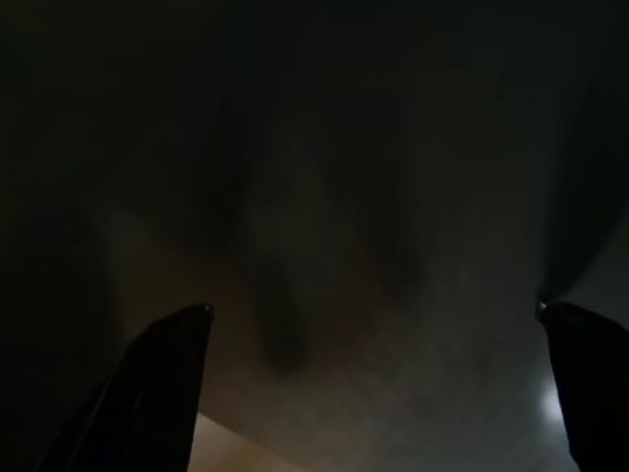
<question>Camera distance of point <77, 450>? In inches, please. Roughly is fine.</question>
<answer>3</answer>
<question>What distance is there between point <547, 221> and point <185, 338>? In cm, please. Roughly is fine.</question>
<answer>7</answer>
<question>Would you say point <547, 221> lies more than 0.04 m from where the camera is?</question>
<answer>Yes</answer>
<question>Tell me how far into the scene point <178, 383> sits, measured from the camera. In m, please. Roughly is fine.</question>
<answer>0.09</answer>
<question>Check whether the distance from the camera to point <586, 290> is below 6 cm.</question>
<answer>No</answer>
